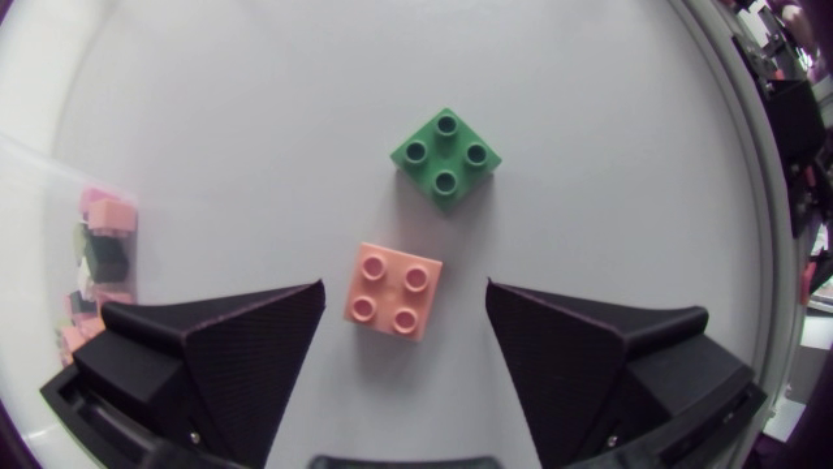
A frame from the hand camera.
2 inches wide hole, the orange duplo brick seen at (395, 292) pass or not
Answer yes or no. yes
How far into the scene is the orange duplo brick seen at (395, 292), counting from the camera? Round it. 4 inches
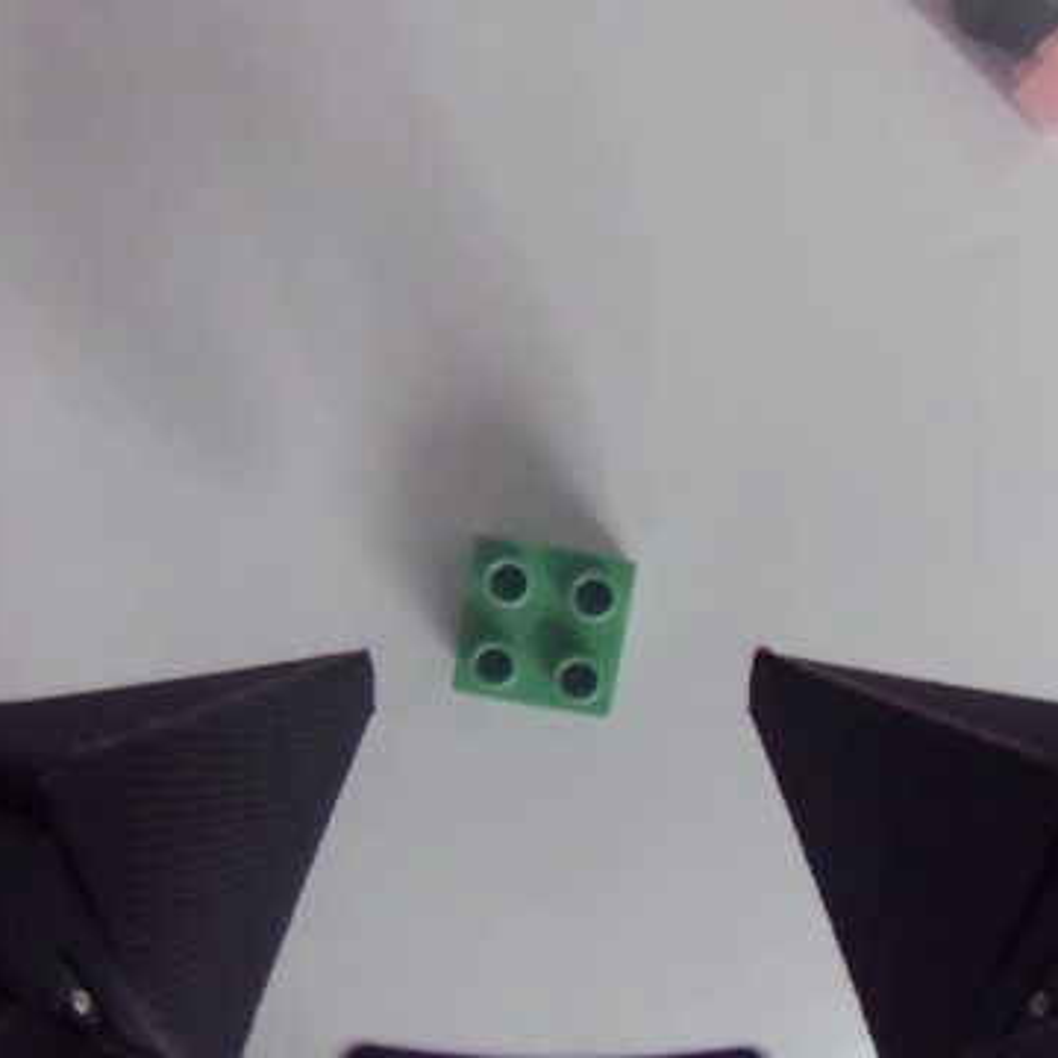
0.6 inches wide hole, the green duplo brick seen at (545, 624) pass or not
Answer yes or no. no
How far into the scene is the green duplo brick seen at (545, 624), counting from the camera? Round it. 5 inches
